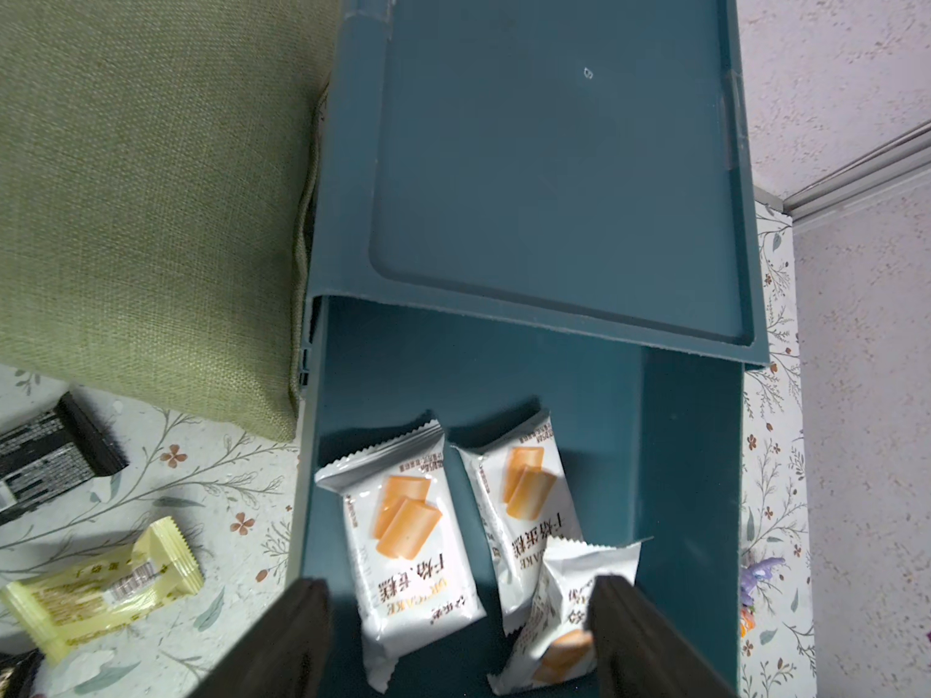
You're trying to reach the white packet at pixel x=419, y=602. Move left or right? -> left
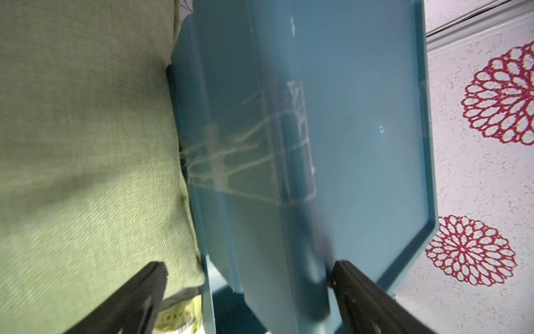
You're trying to reach the green cushion at pixel x=95, y=216. Move left or right? -> left
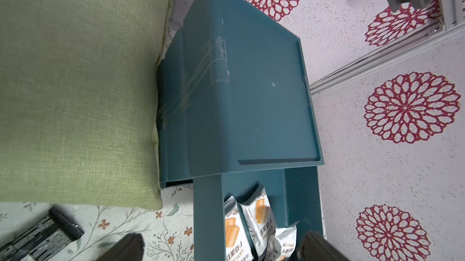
You're trying to reach the green cushion at pixel x=74, y=40. Move left or right? -> left
